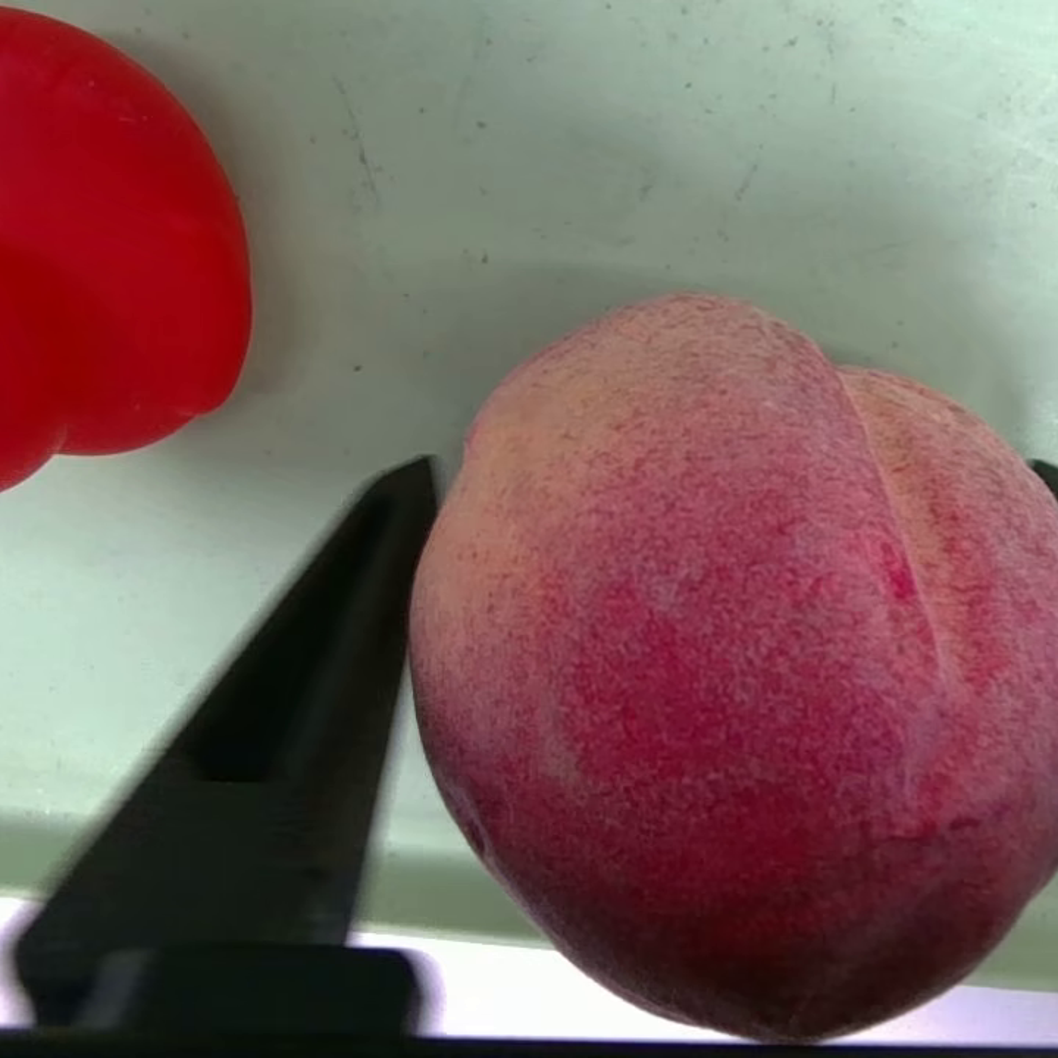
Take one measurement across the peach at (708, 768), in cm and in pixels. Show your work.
True span ≈ 5.9 cm
Opposite edges: (608, 987), (891, 375)
Span in the image = √((891 − 608)² + (987 − 375)²) = 674 px
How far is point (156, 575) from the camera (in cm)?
14.7
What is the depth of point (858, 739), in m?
0.063
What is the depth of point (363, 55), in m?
0.111
